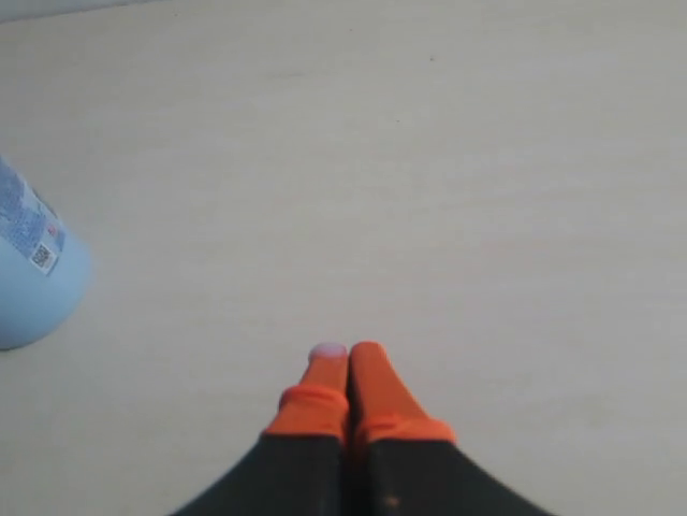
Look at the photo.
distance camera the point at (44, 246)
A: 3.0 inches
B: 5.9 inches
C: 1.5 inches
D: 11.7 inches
D

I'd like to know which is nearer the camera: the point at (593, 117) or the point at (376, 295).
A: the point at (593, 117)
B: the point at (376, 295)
B

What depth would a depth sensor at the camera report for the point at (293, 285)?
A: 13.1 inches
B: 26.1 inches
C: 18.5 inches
A

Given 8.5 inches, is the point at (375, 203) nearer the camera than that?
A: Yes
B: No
B

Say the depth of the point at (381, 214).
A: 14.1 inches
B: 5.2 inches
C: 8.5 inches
A

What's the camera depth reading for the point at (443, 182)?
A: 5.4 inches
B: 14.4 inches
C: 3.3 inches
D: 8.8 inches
B

